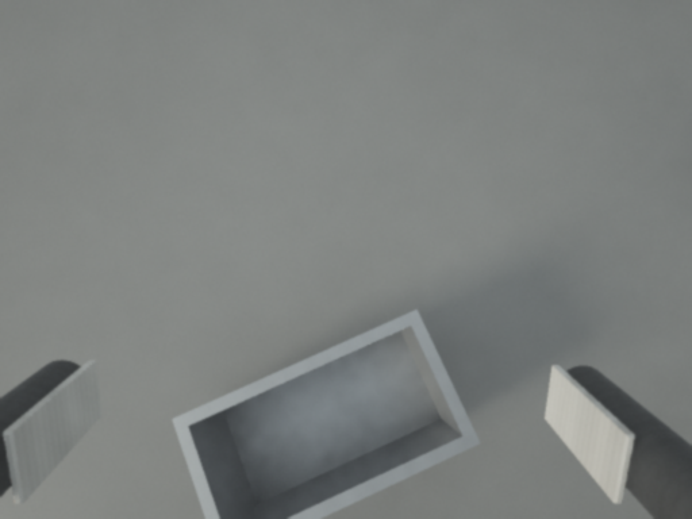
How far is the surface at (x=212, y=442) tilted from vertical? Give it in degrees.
0
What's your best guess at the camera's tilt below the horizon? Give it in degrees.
78
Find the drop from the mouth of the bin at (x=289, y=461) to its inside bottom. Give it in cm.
5
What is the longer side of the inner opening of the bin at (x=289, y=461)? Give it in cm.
10
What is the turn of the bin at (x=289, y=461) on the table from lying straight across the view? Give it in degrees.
24
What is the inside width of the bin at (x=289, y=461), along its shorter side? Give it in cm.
5
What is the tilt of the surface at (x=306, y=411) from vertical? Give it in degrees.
90
